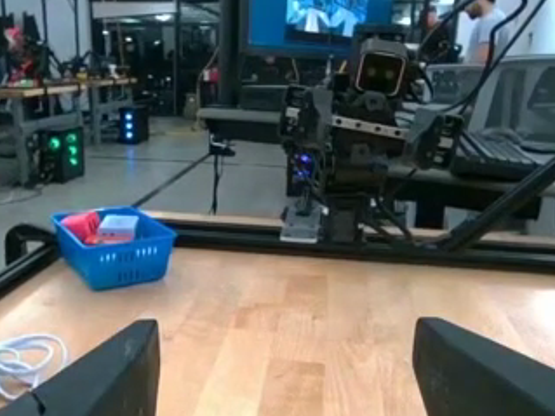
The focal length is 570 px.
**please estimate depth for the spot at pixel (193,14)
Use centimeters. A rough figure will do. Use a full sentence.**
From the viewpoint of this photo, the spot at pixel (193,14) is 522cm away.

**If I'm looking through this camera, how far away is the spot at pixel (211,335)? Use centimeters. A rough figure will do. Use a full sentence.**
From the lens, the spot at pixel (211,335) is about 53cm away.

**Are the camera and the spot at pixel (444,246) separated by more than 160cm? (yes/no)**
no

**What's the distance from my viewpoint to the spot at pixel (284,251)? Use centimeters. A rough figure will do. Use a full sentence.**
The spot at pixel (284,251) appears at a camera distance of 77cm.

